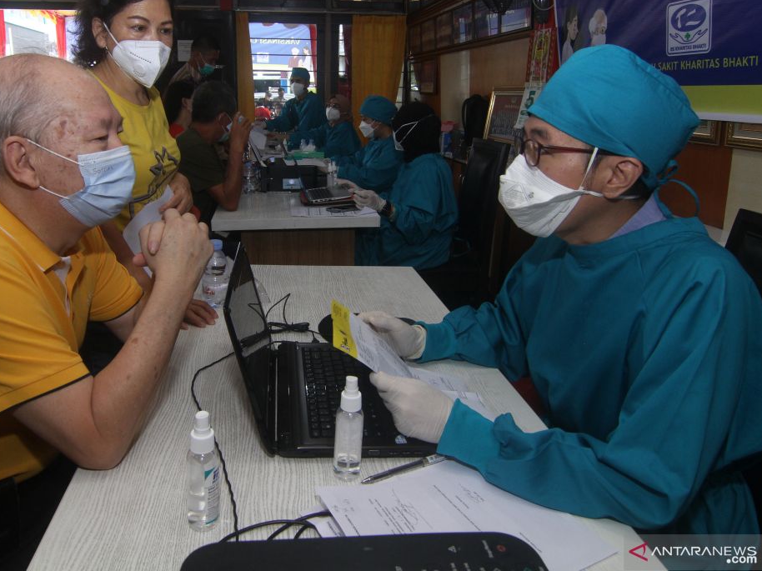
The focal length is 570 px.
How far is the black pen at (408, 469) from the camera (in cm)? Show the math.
Edges: (361, 482), (444, 456)
Real span across the line of sight ~ 13.5 cm
Span in the image = sqrt((444 - 361)**2 + (482 - 456)**2) = 87 px
Distance from the camera = focal length * real span / span in the image = 570 * 13.5 / 87 = 88.4 cm
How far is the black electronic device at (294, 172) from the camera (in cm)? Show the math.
Edges: (261, 174), (326, 174)
Real span across the line of sight ~ 38.3 cm
Span in the image = 326 - 261 = 65 px
Distance from the camera = focal length * real span / span in the image = 570 * 38.3 / 65 = 335.9 cm
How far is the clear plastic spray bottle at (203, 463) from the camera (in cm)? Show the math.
Edges: (203, 410), (203, 530)
Real span across the line of sight ~ 15.8 cm
Span in the image = 530 - 410 = 120 px
Distance from the camera = focal length * real span / span in the image = 570 * 15.8 / 120 = 75.0 cm
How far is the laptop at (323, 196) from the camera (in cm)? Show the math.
Edges: (299, 199), (351, 194)
Real span across the line of sight ~ 26.6 cm
Span in the image = sqrt((351 - 299)**2 + (199 - 194)**2) = 52 px
Distance from the camera = focal length * real span / span in the image = 570 * 26.6 / 52 = 291.6 cm
